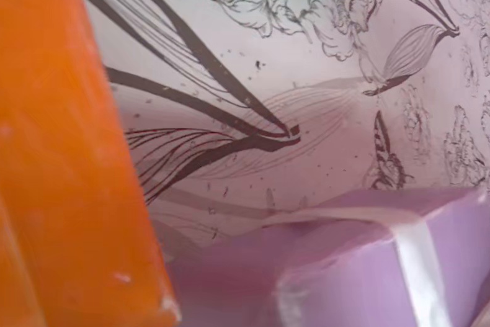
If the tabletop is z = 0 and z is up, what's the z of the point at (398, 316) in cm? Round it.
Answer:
Approximately 8 cm
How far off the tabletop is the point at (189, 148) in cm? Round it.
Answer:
Approximately 0 cm
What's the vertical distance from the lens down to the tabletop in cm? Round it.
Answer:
Approximately 15 cm
